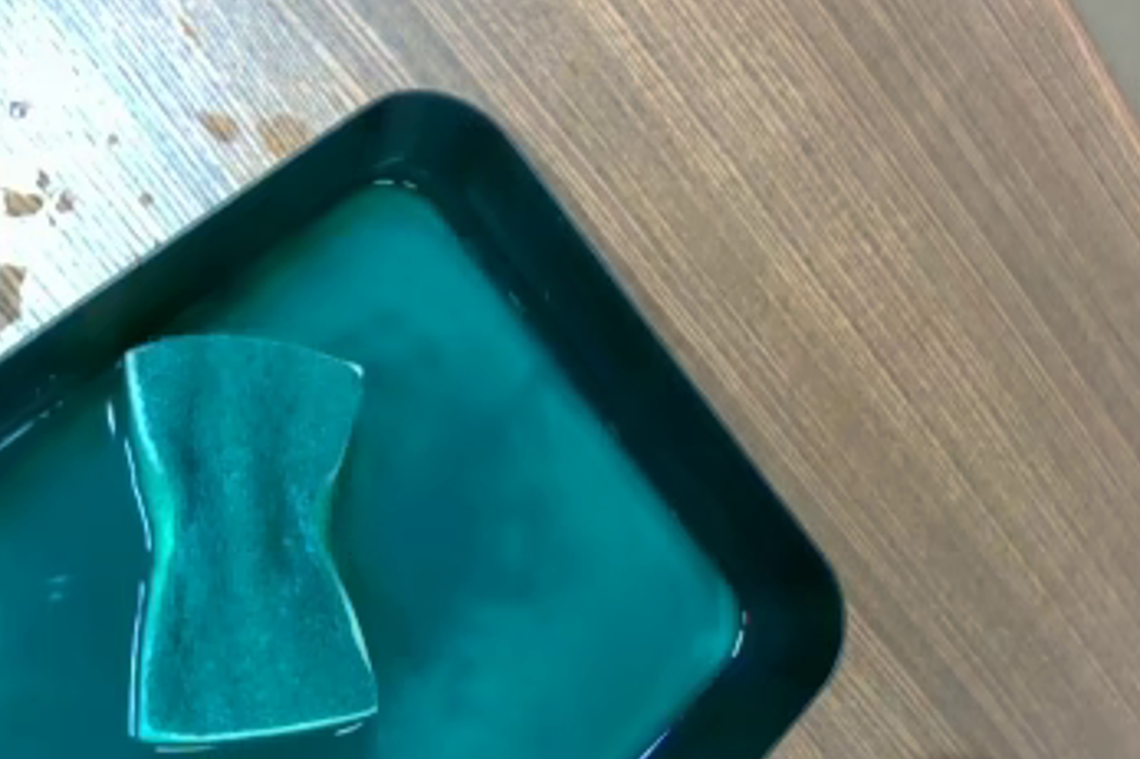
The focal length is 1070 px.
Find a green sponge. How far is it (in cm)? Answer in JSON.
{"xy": [238, 402], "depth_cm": 23.9}
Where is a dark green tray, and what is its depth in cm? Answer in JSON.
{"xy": [418, 139], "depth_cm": 27.2}
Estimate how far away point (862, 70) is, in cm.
37.1
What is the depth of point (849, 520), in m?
0.347
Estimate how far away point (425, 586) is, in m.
0.283
